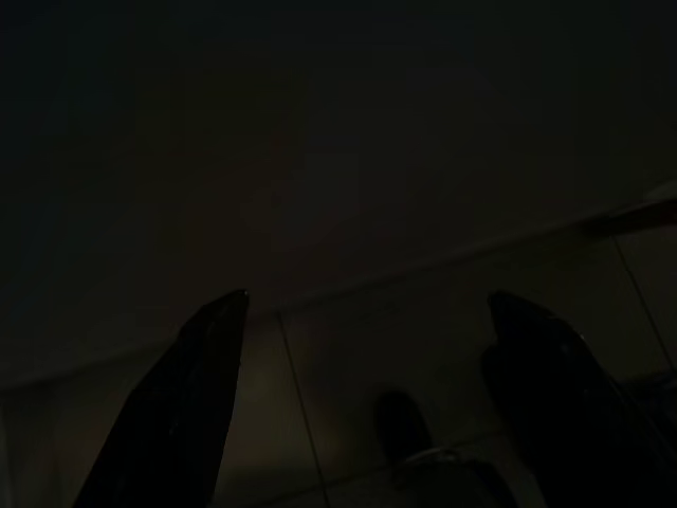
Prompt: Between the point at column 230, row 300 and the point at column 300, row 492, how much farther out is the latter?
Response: 51.9 centimetres

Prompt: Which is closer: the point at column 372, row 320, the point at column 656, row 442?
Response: the point at column 656, row 442

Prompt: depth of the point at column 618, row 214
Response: 65.4 centimetres

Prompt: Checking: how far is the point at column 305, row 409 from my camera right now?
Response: 64.1 centimetres

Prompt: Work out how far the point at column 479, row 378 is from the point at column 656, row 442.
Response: 62.5 centimetres

